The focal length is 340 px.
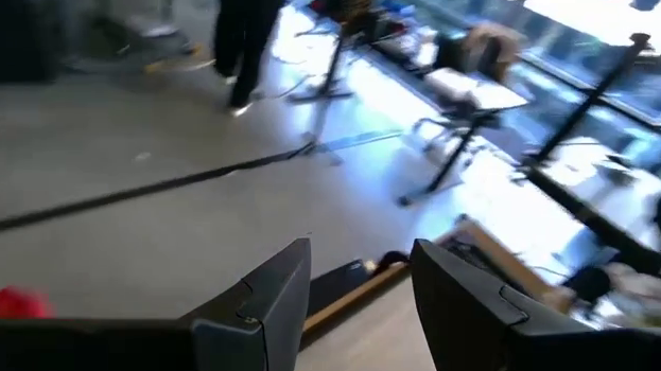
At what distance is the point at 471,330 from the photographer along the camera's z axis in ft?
0.23

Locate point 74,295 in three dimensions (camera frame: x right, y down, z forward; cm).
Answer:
(-90.8, 39.0, 120.5)

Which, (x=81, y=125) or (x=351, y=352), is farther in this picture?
(x=81, y=125)

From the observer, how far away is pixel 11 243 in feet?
4.21

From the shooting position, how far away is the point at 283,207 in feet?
5.97

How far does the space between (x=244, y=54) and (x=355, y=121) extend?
104.2 centimetres

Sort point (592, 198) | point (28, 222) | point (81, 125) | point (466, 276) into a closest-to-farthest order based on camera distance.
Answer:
point (466, 276) < point (592, 198) < point (28, 222) < point (81, 125)

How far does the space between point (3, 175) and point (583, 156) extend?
2.31 metres

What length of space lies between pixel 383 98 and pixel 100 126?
7.540ft

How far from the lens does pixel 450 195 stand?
2.36 metres

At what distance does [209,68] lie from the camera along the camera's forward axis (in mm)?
2798

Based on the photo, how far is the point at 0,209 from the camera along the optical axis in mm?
1382

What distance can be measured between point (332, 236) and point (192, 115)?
4.139 ft

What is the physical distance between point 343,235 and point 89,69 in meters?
2.04

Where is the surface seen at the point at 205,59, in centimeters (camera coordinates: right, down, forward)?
(-103.9, -104.2, 285.6)

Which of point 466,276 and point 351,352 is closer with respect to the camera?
point 466,276

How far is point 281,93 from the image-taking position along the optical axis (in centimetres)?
280.6

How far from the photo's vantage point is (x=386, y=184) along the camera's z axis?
88.07 inches

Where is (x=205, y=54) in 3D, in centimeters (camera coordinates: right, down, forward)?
(-106.9, -111.7, 293.7)

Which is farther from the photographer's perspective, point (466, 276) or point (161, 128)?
point (161, 128)

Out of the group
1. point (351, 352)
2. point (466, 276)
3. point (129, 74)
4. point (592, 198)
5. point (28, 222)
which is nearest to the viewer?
point (466, 276)

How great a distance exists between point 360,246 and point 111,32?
2573 millimetres

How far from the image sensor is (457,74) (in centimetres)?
202.1
